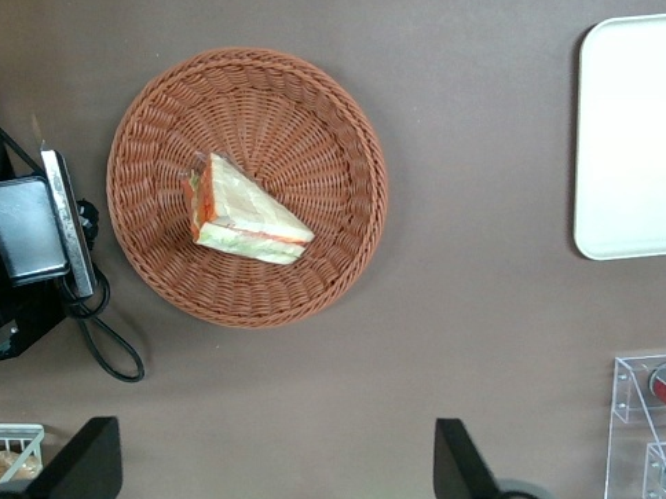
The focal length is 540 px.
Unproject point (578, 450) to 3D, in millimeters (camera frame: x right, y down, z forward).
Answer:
(323, 265, 704)

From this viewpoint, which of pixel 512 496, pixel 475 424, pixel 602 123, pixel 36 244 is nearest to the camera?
pixel 512 496

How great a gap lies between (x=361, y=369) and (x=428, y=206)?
0.218m

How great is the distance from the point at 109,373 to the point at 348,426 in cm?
30.9

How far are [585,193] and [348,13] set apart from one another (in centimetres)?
33.4

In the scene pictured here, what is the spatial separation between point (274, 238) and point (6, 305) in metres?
0.274

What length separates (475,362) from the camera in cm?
66.9

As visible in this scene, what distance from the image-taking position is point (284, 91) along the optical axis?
1.839 feet

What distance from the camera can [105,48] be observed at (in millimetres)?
565

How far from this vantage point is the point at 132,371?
2.159ft

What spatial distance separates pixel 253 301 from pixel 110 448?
0.469 meters

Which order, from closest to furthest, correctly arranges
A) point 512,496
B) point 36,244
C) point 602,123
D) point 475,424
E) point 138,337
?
point 512,496, point 36,244, point 602,123, point 138,337, point 475,424

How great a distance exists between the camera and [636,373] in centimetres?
67.7

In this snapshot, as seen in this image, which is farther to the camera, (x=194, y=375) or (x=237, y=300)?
(x=194, y=375)

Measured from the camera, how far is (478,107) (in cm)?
59.3

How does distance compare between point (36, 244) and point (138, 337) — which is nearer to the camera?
point (36, 244)

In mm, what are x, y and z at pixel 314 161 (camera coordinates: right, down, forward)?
(-21, -96, 585)

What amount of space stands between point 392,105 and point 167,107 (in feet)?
0.790

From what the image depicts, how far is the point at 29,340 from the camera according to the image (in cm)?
53.9

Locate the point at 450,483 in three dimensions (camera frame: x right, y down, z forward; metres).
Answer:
(0.028, 0.056, 0.126)

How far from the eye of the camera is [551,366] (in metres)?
0.673

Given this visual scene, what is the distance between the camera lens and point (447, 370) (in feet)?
2.200
